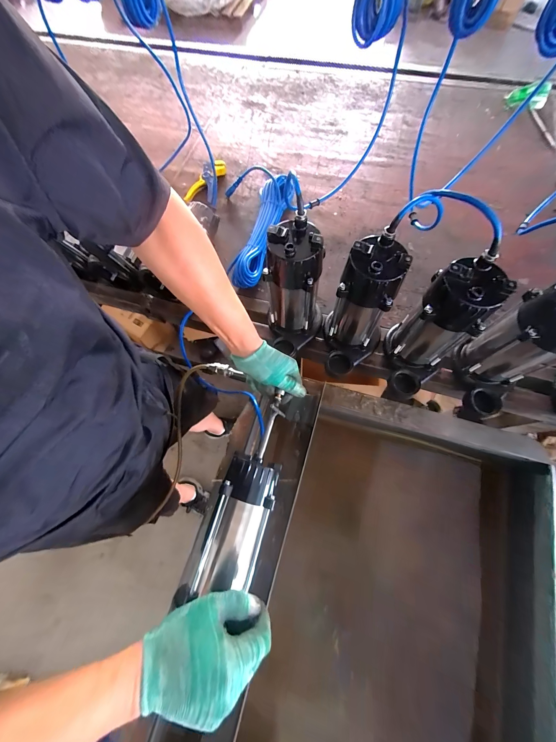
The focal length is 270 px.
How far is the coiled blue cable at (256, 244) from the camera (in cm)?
69.7
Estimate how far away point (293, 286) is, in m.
0.46
